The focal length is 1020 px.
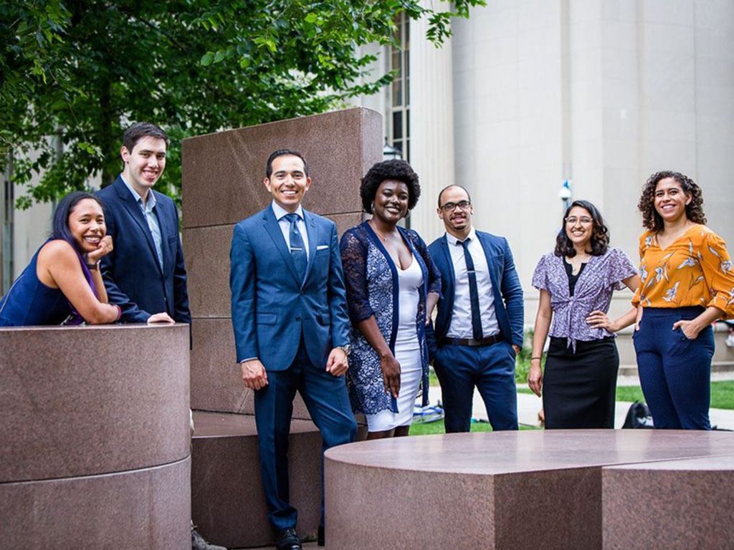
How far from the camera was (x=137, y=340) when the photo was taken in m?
4.69

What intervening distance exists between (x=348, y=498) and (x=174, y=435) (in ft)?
3.49

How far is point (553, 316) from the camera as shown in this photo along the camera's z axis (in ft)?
23.1

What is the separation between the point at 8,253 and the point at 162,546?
97.9ft

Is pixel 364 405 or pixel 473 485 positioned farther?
pixel 364 405

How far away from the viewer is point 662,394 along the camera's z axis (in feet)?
20.8

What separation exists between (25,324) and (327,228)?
1.82 m

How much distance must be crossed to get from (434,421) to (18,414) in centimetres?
939

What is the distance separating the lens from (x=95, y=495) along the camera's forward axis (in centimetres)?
455

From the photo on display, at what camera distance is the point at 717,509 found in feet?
12.0

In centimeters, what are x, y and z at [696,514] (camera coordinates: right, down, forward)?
(118, 86, 366)

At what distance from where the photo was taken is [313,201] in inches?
284

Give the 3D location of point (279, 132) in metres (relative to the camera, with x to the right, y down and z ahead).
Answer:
(-0.64, -1.05, 7.48)

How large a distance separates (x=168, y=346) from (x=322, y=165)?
2.62 meters

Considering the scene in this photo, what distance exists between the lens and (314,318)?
5758 mm

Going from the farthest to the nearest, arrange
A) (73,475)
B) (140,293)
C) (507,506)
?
(140,293) > (73,475) > (507,506)

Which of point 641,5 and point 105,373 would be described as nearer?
point 105,373

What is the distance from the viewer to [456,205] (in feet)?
21.3

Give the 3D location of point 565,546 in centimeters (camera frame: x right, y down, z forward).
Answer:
(77, 106, 395)

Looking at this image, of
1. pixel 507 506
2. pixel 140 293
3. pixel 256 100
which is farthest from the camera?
pixel 256 100

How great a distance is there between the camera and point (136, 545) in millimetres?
4672

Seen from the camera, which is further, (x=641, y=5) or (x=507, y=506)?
(x=641, y=5)

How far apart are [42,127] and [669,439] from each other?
40.3ft
